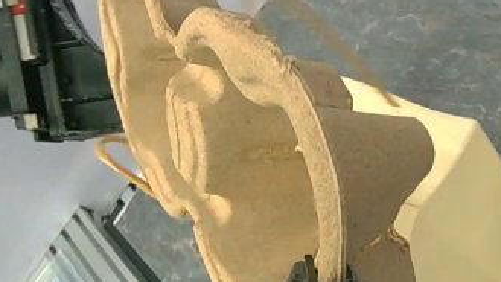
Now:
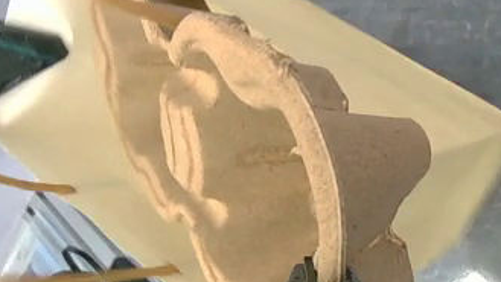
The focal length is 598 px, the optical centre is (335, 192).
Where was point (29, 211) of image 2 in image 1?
[52, 249]
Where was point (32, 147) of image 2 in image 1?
moved
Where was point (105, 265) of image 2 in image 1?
out of view
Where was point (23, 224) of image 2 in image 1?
[44, 262]
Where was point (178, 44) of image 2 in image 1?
moved
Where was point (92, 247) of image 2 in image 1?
out of view
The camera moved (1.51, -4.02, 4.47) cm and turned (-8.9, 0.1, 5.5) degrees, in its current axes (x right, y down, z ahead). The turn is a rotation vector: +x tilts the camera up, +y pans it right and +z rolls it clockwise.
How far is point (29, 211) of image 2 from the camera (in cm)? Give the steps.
Same point in image 1: (52, 249)
Lens distortion: small
Corrected for the turn = (52, 249) rotated by (8.9, -0.1, -5.5) degrees = (55, 183)
Disparity in y = 183 - 211 = -28 px
Pixels from centre = 183 - 192 = -9 px
Depth = (focal length × move down - pixels from centre × move ahead) / disparity = (598 × (-4.02) - (-9) × 4.47) / (-28) = (-2403.96 - (-40.23)) / (-28) = -2363.73 / (-28) = 84.4 cm
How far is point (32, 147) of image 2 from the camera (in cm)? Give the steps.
Same point in image 1: it moved, so can't triangulate
Estimated depth ≈ 33.5 cm
